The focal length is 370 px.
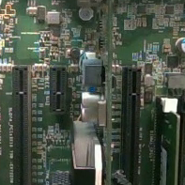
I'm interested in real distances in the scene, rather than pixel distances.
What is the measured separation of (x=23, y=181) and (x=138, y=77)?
89mm

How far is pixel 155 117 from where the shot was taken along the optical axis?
0.707ft

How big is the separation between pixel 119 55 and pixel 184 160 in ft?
0.23

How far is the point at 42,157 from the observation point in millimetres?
216

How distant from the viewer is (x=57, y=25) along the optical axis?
0.675 feet

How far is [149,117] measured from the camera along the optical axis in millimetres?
216

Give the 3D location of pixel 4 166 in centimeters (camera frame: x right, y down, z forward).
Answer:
(-5.1, 4.3, 21.5)

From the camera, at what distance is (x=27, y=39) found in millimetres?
206

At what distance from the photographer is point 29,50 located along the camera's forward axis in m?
0.21

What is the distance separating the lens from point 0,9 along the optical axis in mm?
202

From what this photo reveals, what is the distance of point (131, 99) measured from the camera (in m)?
0.21

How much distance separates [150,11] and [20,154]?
0.361 feet

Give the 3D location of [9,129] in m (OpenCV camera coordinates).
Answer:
(-0.048, 0.021, 0.212)
